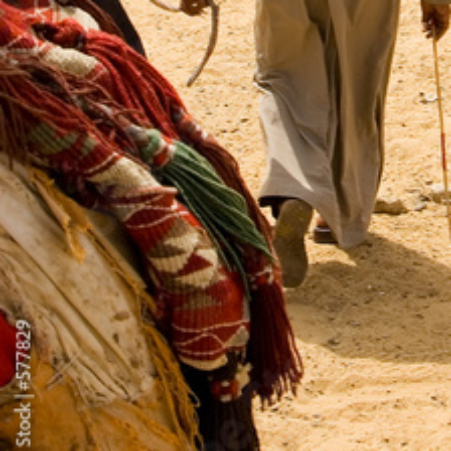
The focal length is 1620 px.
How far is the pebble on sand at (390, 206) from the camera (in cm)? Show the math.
Edges: (374, 208), (407, 210)
Real size ≈ 11.8 cm
Size in pixels = √((407 − 374)² + (210 − 208)²) = 33 px
Depth = focal length × real size / size in pixels = 1620 × 11.8 / 33 = 579.3 cm
